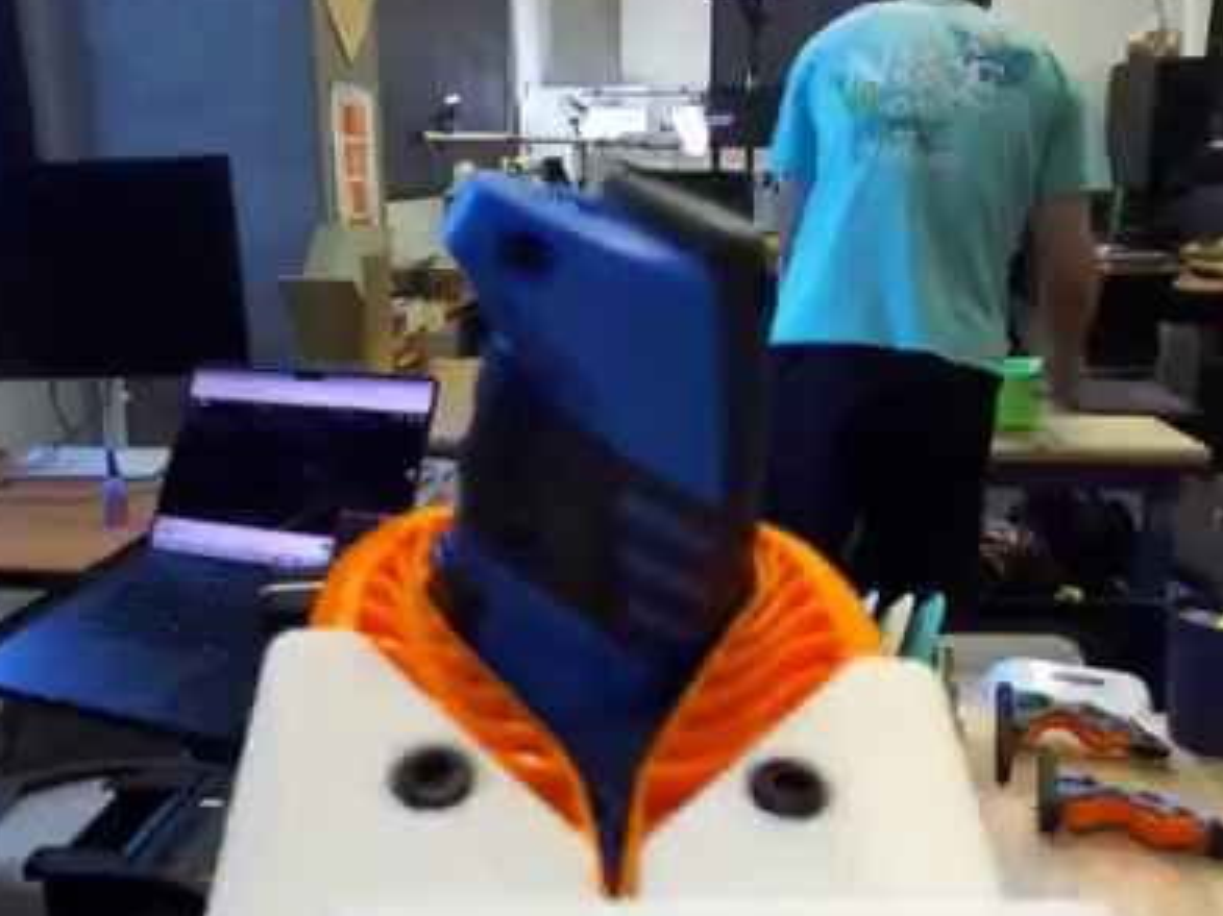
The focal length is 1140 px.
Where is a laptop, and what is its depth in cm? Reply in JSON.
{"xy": [298, 458], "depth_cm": 109.3}
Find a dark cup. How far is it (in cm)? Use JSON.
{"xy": [1221, 639], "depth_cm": 81.4}
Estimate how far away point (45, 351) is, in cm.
170.6
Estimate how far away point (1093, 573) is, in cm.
268.9
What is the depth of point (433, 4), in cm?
469.9
